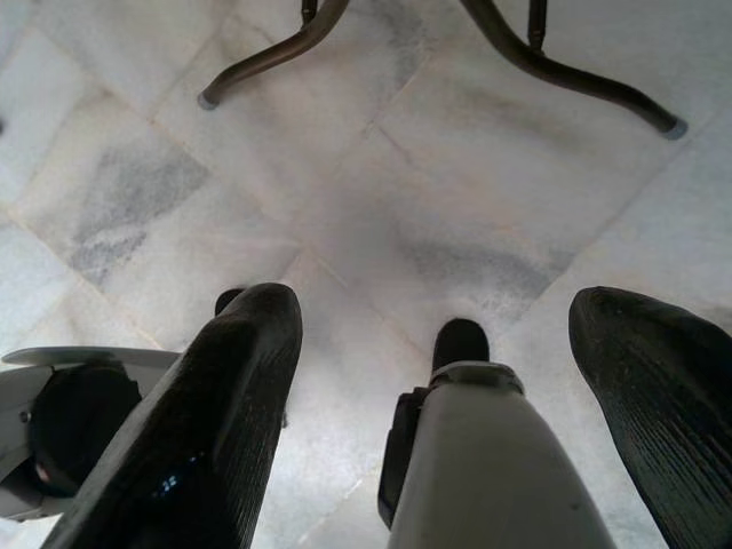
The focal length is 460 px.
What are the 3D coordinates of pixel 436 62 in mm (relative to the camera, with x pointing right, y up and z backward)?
(93, 280, -621)

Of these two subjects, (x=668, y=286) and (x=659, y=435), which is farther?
(x=668, y=286)

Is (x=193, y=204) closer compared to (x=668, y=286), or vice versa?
(x=668, y=286)

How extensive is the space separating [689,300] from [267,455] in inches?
25.34

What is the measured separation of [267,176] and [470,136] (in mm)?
286

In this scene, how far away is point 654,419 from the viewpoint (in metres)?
0.072

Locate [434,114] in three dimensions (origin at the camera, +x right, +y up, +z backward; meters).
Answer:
(0.090, 0.208, -0.620)

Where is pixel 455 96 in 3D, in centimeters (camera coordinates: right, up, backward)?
(11.8, 23.1, -61.6)

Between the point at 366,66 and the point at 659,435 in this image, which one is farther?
the point at 366,66

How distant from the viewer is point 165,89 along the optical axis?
2.252 ft

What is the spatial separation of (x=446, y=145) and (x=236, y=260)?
33.2cm

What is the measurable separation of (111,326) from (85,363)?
14.82 inches

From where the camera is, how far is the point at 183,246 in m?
0.670

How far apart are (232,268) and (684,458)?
637 millimetres

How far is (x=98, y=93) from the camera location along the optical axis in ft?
2.316

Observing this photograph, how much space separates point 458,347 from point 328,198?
0.264 m

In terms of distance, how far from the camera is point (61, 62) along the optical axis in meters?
0.721

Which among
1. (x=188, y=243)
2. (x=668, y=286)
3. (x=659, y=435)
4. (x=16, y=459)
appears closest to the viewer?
(x=659, y=435)

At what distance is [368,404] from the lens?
0.621 m

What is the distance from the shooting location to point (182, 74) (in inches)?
26.87

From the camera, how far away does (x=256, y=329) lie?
7.4 cm

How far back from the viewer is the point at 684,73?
0.582 m

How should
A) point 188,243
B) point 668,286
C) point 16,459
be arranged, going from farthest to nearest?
point 188,243 > point 668,286 > point 16,459
